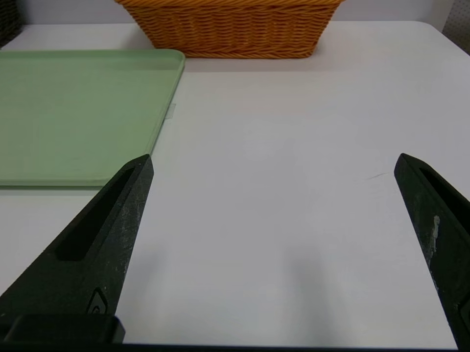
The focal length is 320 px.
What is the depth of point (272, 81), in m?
0.392
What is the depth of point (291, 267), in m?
0.205
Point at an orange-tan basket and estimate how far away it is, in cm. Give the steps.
Location: (213, 28)
Opposite edges: (142, 29), (323, 29)
Span in pixels = 323 - 142 = 181 px
Actual span: about 23.6 cm
Distance from the camera = focal length * actual span / span in pixels = 320 * 23.6 / 181 = 41.7 cm
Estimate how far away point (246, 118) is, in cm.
33.3
